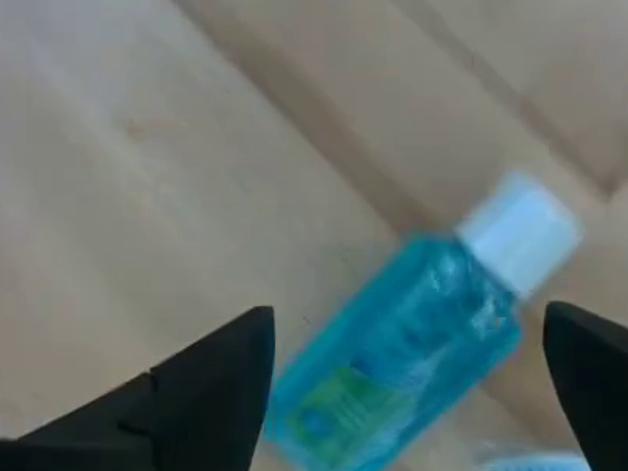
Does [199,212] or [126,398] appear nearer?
[126,398]

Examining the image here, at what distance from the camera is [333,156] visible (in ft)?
0.469

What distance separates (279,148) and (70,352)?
0.314ft

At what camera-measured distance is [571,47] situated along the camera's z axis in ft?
0.400

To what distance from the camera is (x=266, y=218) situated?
0.150 meters

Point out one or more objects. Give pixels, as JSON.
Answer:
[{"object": "small blue bottle", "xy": [398, 342]}]

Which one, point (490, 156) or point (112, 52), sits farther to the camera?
point (112, 52)

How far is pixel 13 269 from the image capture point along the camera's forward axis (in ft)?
0.573

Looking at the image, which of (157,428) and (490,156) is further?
(490,156)

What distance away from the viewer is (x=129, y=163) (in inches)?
6.28

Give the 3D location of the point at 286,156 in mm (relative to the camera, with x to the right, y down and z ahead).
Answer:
(-7, -22, 146)

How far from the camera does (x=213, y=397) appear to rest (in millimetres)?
75

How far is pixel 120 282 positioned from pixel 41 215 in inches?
1.33

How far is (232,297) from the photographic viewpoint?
15.6 cm

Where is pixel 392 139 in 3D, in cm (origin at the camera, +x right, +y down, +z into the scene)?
(2.2, -2.6, 13.8)

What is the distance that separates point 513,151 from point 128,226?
0.115m

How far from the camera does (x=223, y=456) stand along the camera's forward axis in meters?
0.079

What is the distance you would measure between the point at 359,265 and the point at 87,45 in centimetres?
10.4
